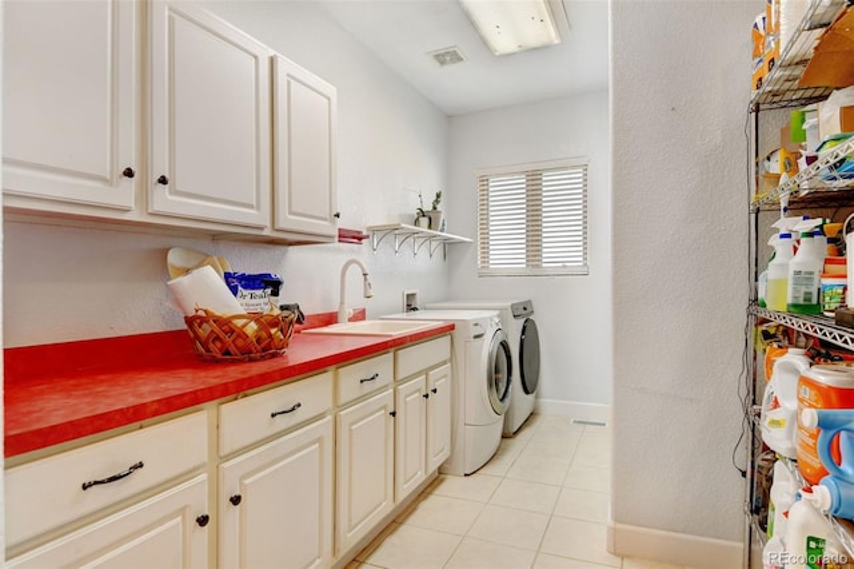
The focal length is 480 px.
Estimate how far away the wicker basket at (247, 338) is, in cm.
150.2
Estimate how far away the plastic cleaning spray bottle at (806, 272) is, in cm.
120.8
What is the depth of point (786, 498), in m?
1.354
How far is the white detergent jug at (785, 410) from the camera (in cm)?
131.2
